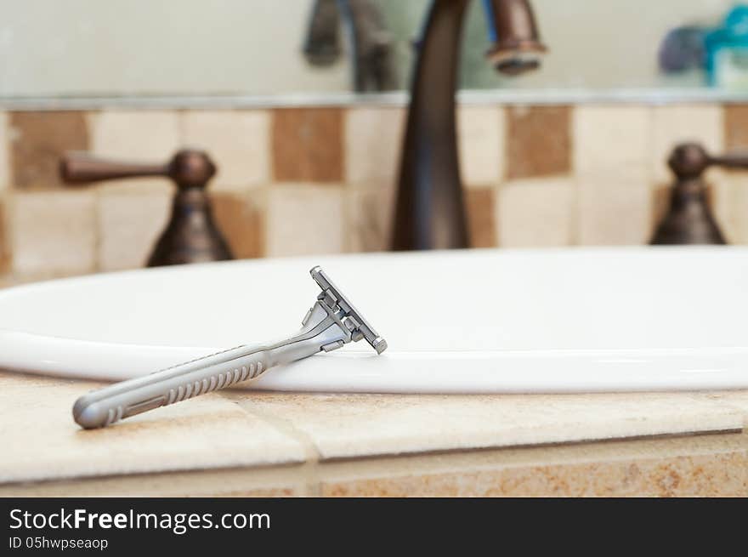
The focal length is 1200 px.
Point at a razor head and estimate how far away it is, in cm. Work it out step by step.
Location: (349, 309)
Endpoints: (313, 268), (383, 351)
Apparent size = sqrt((383 - 313)**2 + (351 - 268)**2) = 109 px
Physical size ~ 4.7 cm
Distance = focal length * physical size / apparent size = 1200 * 4.7 / 109 = 51.7 cm
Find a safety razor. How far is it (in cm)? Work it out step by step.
Location: (231, 361)
Endpoints: (76, 420), (361, 315)
Apparent size = sqrt((361 - 76)**2 + (420 - 315)**2) = 304 px
Physical size ~ 11.7 cm
Distance = focal length * physical size / apparent size = 1200 * 11.7 / 304 = 46.2 cm
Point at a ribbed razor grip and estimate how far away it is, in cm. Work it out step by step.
Location: (168, 387)
Endpoints: (73, 416), (263, 356)
Apparent size = sqrt((263 - 73)**2 + (416 - 356)**2) = 199 px
Physical size ~ 7.4 cm
Distance = focal length * physical size / apparent size = 1200 * 7.4 / 199 = 44.6 cm
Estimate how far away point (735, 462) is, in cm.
42.9
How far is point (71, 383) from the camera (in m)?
0.497
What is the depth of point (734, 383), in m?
0.458
